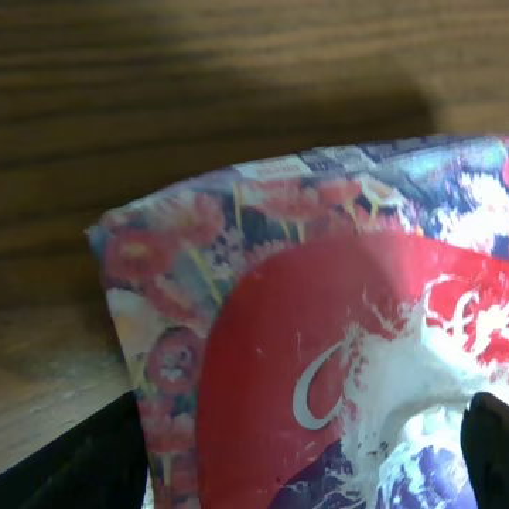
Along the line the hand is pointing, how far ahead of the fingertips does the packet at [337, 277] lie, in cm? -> ~1.1 cm
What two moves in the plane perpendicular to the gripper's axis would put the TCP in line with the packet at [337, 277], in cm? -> right 0.7 cm, then up 2.7 cm
